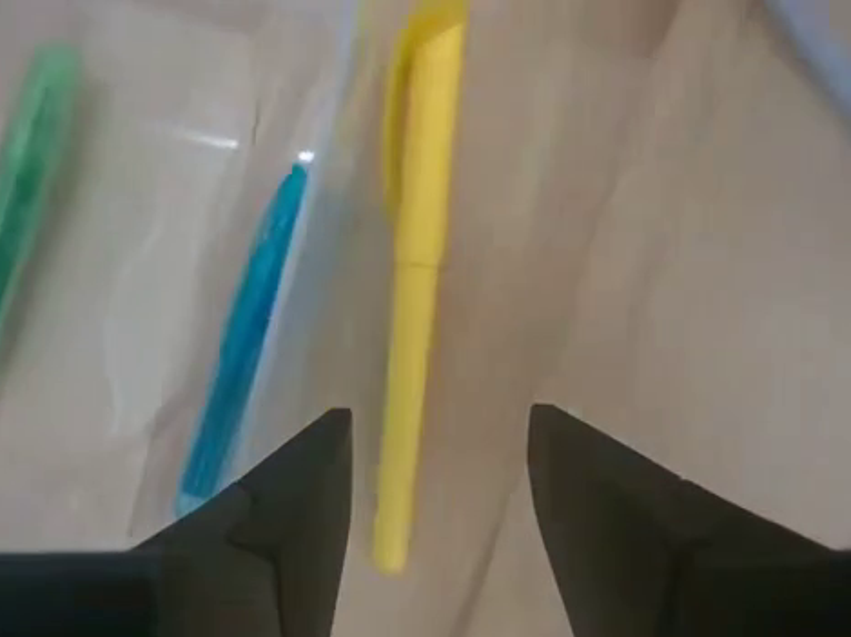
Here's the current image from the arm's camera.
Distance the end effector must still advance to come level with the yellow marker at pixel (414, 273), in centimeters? 3.2 centimeters.
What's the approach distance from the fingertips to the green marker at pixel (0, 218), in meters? 0.047 meters.
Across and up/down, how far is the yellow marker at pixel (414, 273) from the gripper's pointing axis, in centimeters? Left 0.5 centimeters; up 2.2 centimeters.
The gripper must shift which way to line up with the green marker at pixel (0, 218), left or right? Left.
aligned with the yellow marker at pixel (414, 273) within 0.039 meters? Yes.
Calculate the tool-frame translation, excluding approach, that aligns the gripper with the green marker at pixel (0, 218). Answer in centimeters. Left 10.5 centimeters; up 3.1 centimeters.
